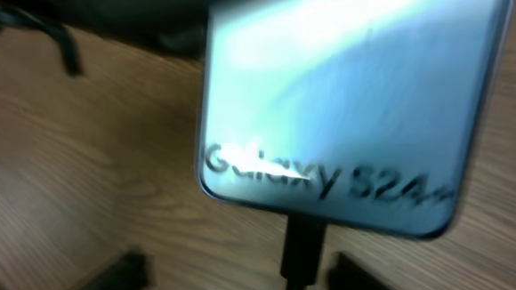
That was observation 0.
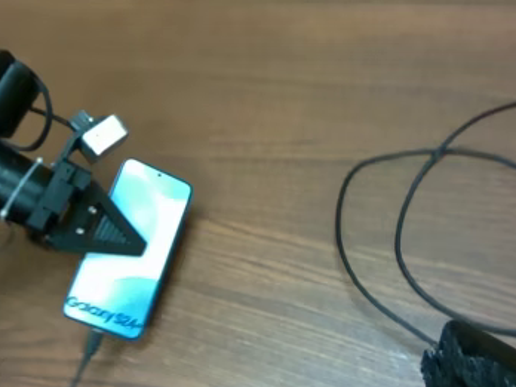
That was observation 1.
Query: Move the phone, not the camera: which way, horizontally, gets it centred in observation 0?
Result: left
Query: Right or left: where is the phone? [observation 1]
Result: left
